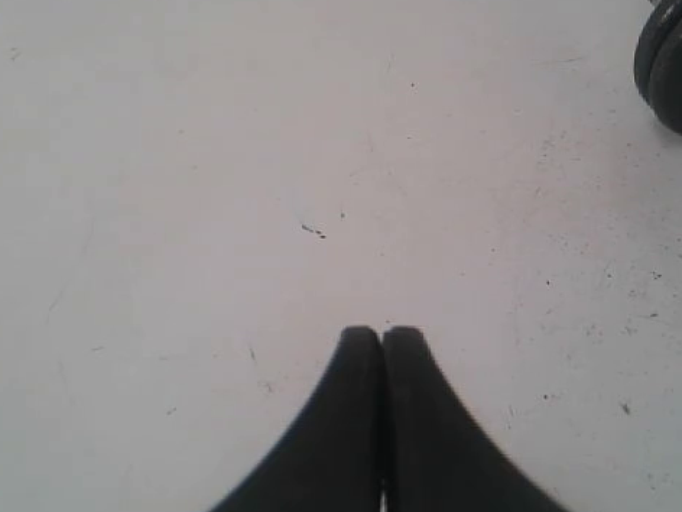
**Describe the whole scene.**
A pale, slightly pinkish-white surface fills most of the view and is dotted with dark specks and scratches. Dark gripper fingers reach in from the bottom edge, and part of a rounded black object shows in the top right corner. The middle of the surface is clear of objects.

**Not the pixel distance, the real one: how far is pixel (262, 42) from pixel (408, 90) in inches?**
4.1

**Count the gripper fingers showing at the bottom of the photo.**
Two fingers.

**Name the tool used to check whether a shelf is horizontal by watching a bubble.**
A spirit level is used to check whether a shelf is horizontal.

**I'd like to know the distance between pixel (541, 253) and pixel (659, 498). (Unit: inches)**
4.2

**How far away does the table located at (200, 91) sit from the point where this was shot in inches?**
15.8

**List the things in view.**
In view are a pale, marked surface, dark gripper fingers and a rounded dark object that is partly cut off.

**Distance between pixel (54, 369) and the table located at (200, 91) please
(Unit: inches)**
7.3

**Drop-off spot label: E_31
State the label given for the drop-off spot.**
The drop-off spot label is E_31.

